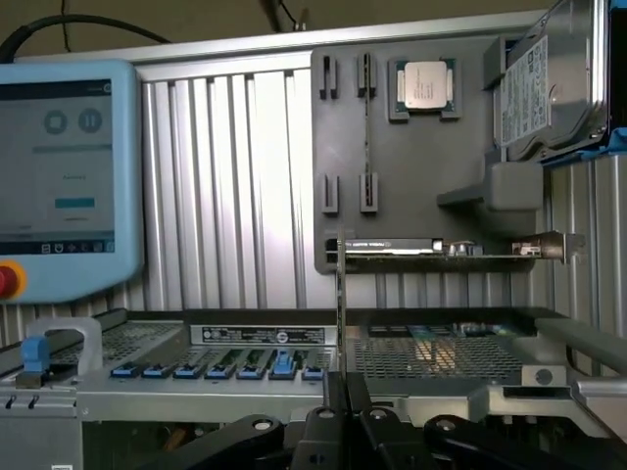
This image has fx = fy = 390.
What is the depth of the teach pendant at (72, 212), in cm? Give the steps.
Actual size ≈ 22.5 cm
Endpoints: (72, 62), (72, 300)
Size in pixels = 300 - 62 = 238 px
Distance = focal length · actual size / size in pixels = 390 · 22.5 / 238 = 36.9 cm
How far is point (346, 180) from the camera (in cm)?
37.0
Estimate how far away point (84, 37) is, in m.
1.267
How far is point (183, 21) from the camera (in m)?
1.241
